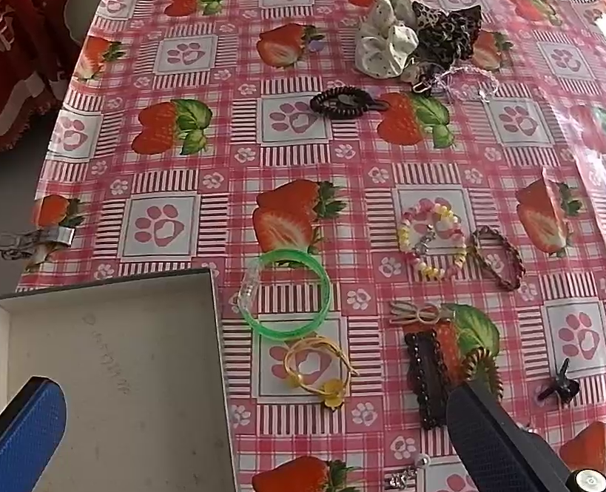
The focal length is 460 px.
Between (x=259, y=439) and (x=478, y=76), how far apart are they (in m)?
0.460

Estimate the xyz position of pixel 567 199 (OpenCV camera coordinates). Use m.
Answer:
(0.277, -0.048, 0.419)

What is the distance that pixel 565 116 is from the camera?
46.9 centimetres

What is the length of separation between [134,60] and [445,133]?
15.08 inches

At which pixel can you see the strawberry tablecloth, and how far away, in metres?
[582,160], 0.441 metres

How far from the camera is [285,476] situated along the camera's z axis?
0.313 metres

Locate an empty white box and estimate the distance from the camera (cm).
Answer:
(116,456), 30.9 cm

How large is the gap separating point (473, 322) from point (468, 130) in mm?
211

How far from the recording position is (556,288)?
1.237 feet

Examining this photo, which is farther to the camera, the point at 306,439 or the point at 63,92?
the point at 63,92

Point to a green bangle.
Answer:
(286, 300)

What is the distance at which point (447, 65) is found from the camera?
0.487m

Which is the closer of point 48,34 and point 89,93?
point 89,93

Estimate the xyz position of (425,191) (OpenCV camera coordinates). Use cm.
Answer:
(11.6, -5.1, 42.2)

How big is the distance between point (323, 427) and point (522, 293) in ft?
0.691

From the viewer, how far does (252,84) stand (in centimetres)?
48.6

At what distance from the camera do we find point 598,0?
0.568 metres

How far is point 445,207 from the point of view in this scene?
1.361ft

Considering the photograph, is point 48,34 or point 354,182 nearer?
point 354,182

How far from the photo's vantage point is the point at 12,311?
35.1 centimetres
